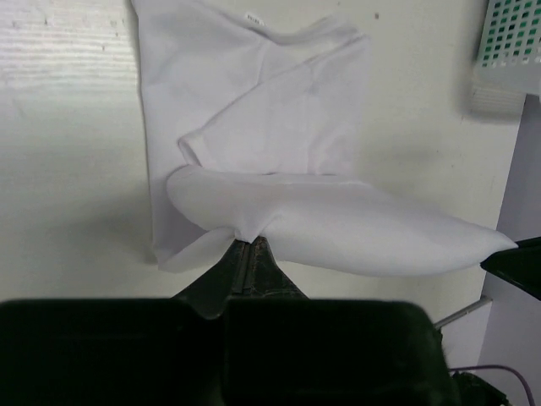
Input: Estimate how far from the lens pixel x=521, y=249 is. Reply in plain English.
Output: Its depth is about 23.2cm.
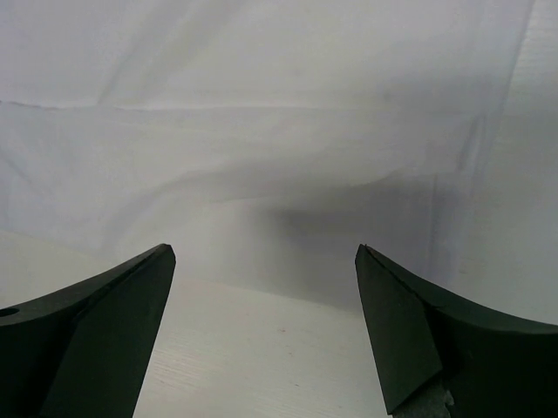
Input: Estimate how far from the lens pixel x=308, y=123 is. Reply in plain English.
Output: Its depth is about 19.6cm.
